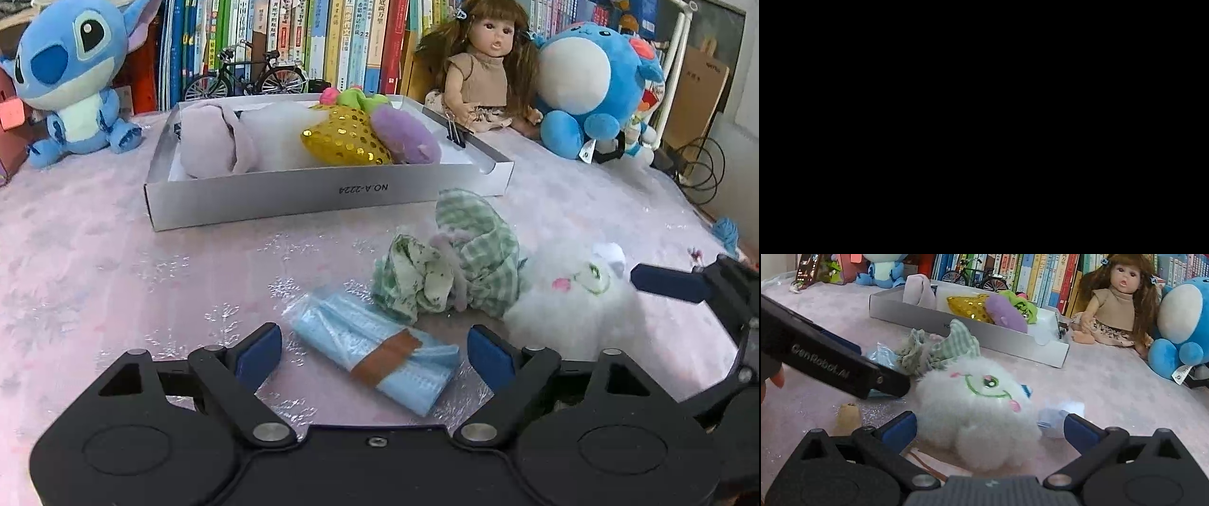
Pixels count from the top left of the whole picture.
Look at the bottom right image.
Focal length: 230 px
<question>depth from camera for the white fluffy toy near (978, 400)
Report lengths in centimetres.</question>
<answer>Around 14.3 cm.</answer>
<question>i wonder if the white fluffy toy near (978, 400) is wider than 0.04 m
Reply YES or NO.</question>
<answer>YES.</answer>
